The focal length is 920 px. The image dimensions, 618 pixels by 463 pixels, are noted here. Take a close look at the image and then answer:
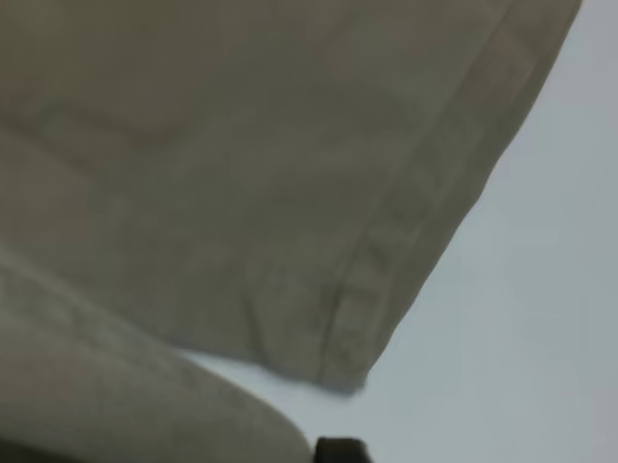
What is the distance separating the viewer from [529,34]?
1.118ft

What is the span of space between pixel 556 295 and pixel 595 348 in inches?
1.39

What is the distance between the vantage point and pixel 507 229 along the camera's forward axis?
36.0 cm

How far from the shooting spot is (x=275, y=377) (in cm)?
32.2

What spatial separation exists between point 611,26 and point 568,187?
6.2 centimetres

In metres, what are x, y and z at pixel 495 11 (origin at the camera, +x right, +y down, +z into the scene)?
(0.065, -0.076, 0.331)

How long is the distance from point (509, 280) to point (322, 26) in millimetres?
131

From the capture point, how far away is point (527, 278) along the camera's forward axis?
0.371m

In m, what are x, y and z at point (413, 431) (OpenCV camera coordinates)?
(0.041, 0.079, 0.363)

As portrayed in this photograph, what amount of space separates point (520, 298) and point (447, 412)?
54mm

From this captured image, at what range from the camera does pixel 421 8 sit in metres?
0.315

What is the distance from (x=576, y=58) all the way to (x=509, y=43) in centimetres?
3.5

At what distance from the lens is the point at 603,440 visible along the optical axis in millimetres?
410

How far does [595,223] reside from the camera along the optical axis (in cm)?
38.0

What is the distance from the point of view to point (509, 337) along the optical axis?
374mm

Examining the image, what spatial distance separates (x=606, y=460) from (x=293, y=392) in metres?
0.165

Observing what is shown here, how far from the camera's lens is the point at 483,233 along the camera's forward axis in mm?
355

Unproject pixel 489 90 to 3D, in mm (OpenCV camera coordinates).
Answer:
(64, -50, 336)
